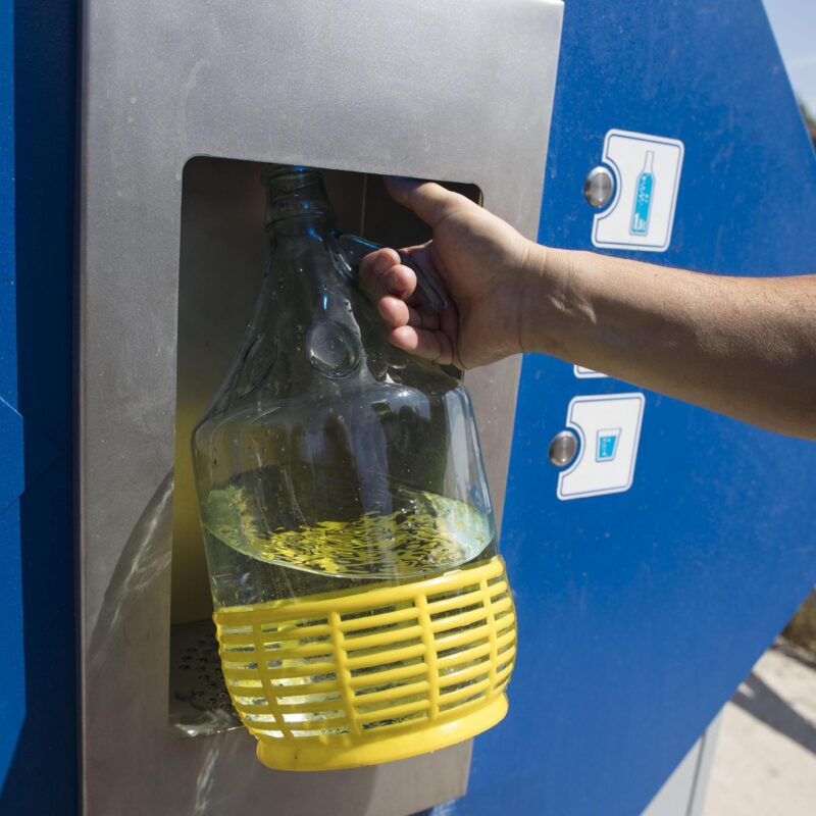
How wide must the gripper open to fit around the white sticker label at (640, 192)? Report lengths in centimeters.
4.8 cm
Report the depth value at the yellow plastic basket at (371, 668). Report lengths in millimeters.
861 mm
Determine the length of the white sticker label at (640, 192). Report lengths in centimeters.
8.8 cm
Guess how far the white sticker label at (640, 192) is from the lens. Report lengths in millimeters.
1076 mm
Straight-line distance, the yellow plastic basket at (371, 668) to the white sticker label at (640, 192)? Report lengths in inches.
17.4 in
